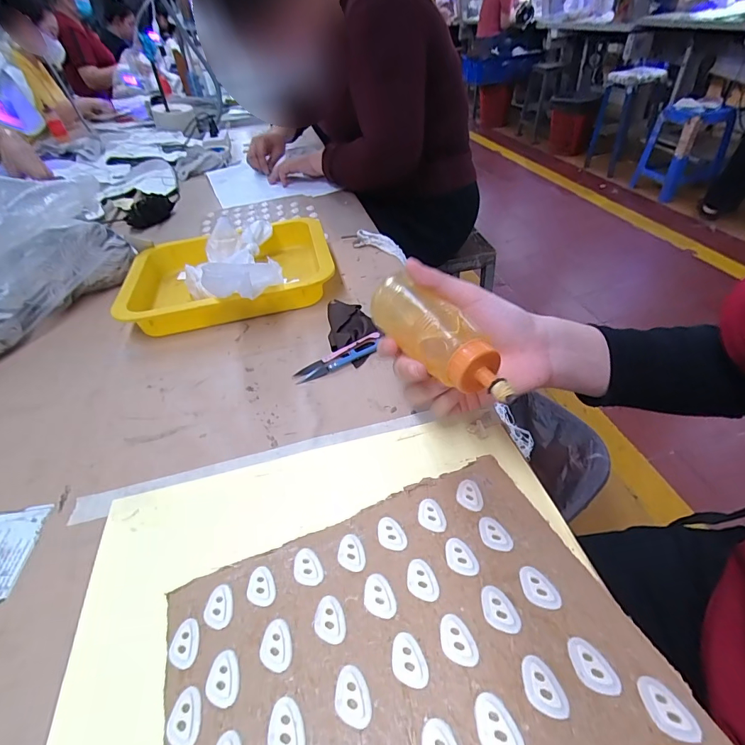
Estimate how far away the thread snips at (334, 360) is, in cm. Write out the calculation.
Opposite edges: (294, 379), (381, 336)
True size ≈ 9.8 cm
Size in pixels = sqrt((381 - 294)^2 + (379 - 336)^2) = 97 px
Focal length ≈ 410 px
Depth = focal length * true size / size in pixels = 410 * 9.8 / 97 = 41.4 cm
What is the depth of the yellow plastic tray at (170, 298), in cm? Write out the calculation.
Opposite edges: (111, 308), (334, 262)
True size ≈ 29.9 cm
Size in pixels = sqrt((334 - 111)^2 + (308 - 262)^2) = 228 px
Depth = focal length * true size / size in pixels = 410 * 29.9 / 228 = 53.8 cm
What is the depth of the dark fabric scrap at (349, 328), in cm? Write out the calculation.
Opposite edges: (335, 300), (335, 351)
True size ≈ 5.5 cm
Size in pixels = 351 - 300 = 51 px
Depth = focal length * true size / size in pixels = 410 * 5.5 / 51 = 44.2 cm
